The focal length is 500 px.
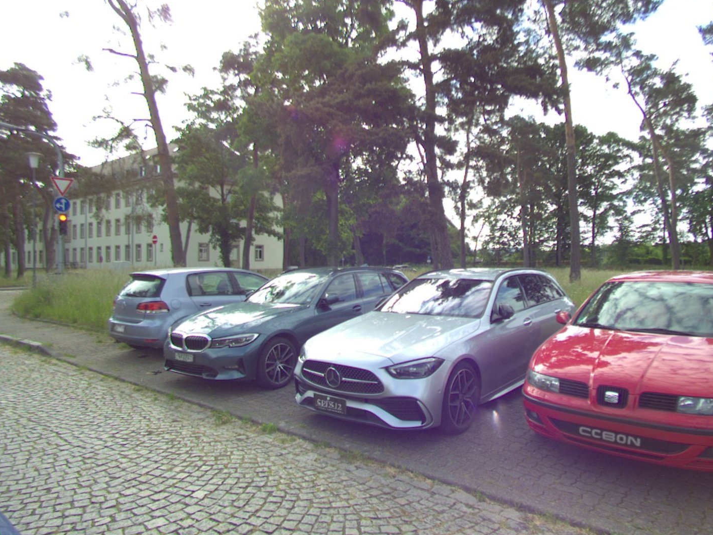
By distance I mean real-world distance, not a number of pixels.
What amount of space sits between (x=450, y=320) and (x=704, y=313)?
3055 millimetres

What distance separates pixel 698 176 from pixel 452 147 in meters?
47.3

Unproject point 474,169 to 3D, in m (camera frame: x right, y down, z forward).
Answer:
(3.25, -2.62, 13.63)

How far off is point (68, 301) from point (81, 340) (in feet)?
13.7

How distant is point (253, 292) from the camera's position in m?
8.07

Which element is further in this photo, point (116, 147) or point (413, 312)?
point (116, 147)

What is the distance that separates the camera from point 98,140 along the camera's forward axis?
23.9m

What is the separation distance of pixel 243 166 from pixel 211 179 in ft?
7.43

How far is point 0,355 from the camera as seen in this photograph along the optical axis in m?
8.92

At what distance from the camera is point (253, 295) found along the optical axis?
26.2ft

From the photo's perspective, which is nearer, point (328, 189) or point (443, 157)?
point (328, 189)

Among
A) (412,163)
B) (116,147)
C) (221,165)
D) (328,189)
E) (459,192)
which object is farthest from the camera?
(221,165)

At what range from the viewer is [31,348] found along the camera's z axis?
951 centimetres

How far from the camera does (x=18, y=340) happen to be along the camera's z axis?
10.0 meters

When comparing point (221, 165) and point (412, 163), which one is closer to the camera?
point (412, 163)

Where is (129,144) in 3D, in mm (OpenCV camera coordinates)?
(-10758, -5701, 24322)

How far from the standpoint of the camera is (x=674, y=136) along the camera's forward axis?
4423 centimetres

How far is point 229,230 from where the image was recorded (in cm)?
3877

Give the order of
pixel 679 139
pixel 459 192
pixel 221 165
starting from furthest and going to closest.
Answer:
pixel 679 139 → pixel 221 165 → pixel 459 192

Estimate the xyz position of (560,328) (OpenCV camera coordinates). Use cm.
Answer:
(189, 55, 460)

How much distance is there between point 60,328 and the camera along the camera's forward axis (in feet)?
38.2

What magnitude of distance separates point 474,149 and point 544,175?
3931cm

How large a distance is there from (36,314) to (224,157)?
22.4 metres
